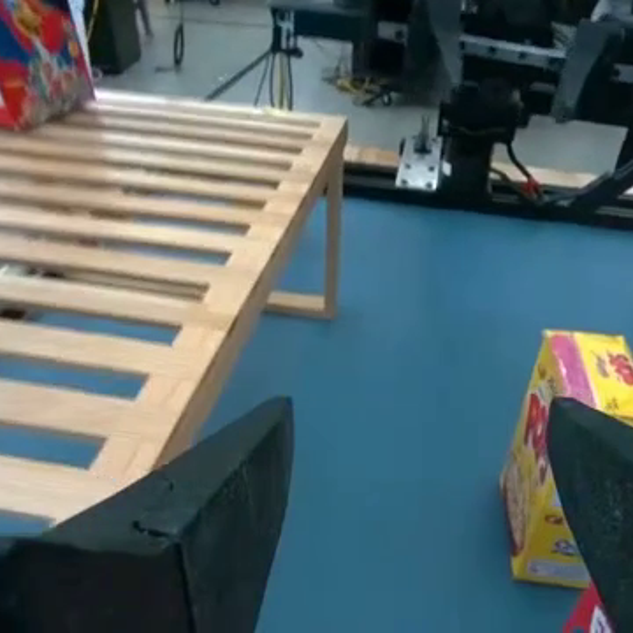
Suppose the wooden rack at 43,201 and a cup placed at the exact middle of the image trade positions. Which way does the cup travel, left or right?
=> Left
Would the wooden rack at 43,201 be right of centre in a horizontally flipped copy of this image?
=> Yes
